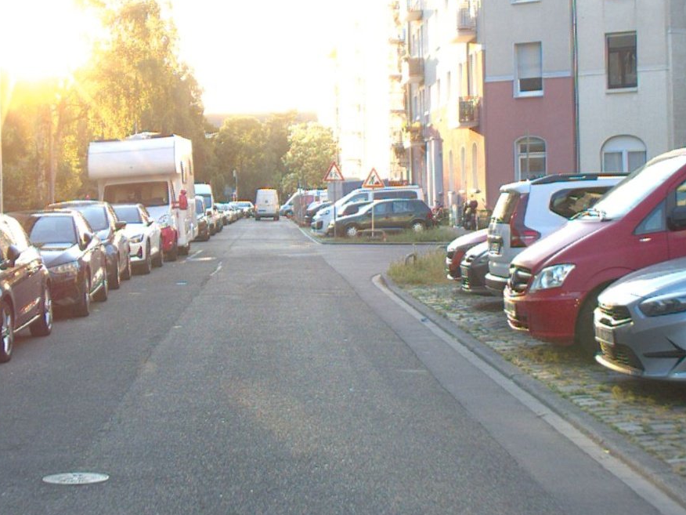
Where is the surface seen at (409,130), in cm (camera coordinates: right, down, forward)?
(373, -677, 7078)

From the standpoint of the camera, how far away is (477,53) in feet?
173

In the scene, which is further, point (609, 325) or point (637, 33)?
point (637, 33)

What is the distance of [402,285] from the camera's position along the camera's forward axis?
21003 mm

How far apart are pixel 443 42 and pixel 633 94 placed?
1644cm

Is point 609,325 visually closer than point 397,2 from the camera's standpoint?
Yes

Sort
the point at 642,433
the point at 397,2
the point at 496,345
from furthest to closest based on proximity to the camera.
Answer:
the point at 397,2, the point at 496,345, the point at 642,433

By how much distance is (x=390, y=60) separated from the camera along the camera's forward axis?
75.8 meters

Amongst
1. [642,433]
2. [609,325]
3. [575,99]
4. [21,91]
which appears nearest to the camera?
[642,433]

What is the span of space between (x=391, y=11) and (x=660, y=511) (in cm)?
7095

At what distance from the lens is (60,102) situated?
47.0 meters

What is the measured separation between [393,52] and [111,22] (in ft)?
112

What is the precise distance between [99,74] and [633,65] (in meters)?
24.2

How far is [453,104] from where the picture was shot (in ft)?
175

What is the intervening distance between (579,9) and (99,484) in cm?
4466

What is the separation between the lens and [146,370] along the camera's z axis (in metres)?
10.9

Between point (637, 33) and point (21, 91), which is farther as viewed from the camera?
point (637, 33)

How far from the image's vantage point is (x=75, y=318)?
16.1 metres

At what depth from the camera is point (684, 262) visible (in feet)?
32.1

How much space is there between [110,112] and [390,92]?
3139 cm

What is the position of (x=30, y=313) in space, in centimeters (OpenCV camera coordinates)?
(-371, 63, 1496)

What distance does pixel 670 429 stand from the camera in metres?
8.19

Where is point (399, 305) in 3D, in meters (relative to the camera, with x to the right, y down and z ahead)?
(0.79, 0.63, 17.67)
